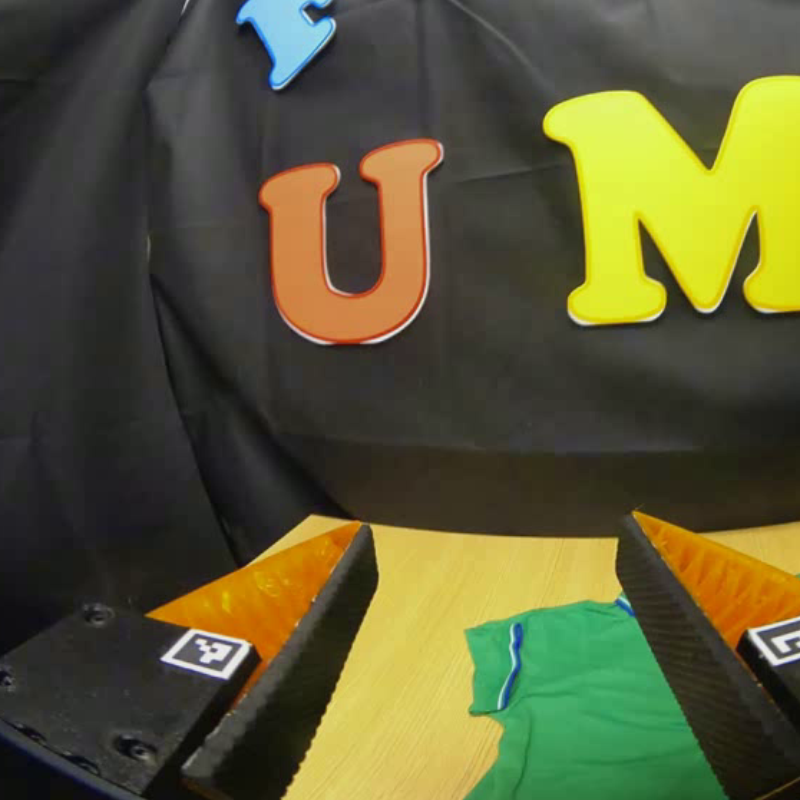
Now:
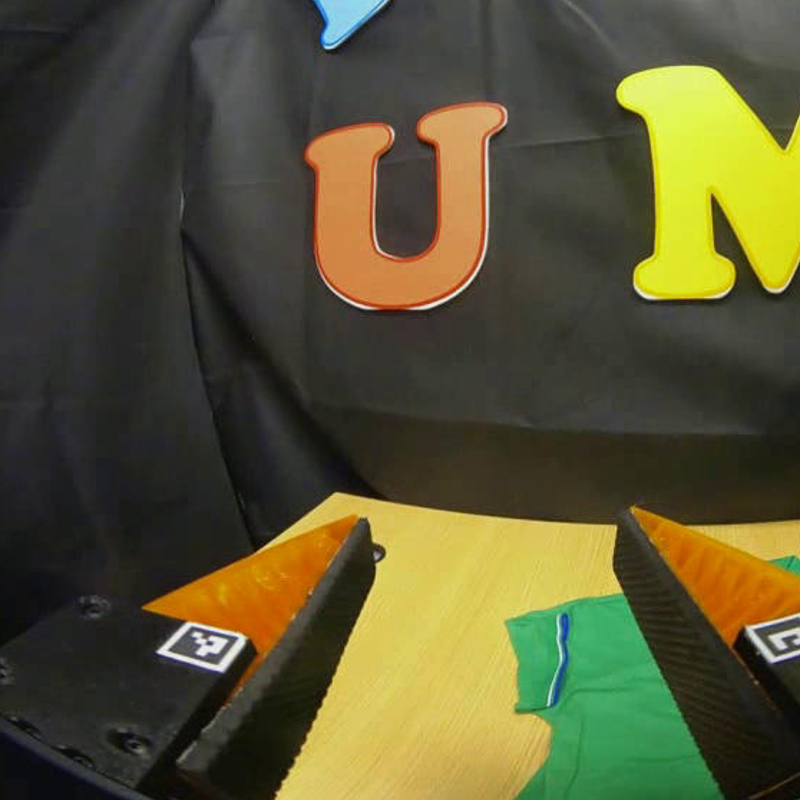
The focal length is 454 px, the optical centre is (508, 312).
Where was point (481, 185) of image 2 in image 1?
[420, 221]
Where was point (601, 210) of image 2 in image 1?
[536, 239]
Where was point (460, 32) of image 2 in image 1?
[397, 69]
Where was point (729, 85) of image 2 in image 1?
[653, 108]
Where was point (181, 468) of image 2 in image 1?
[165, 496]
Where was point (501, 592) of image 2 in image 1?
[462, 604]
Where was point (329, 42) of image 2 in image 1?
[276, 82]
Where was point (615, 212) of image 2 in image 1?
[550, 241]
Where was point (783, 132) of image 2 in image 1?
[709, 152]
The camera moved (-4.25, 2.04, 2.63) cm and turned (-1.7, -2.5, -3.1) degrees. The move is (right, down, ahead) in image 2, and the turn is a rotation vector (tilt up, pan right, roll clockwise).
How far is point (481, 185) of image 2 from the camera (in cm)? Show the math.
In image 1: (420, 221)
Lens distortion: too large to triangulate
Depth ≈ 48.0 cm
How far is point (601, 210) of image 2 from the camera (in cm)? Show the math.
In image 1: (536, 239)
Lens distortion: too large to triangulate
Depth ≈ 44.1 cm
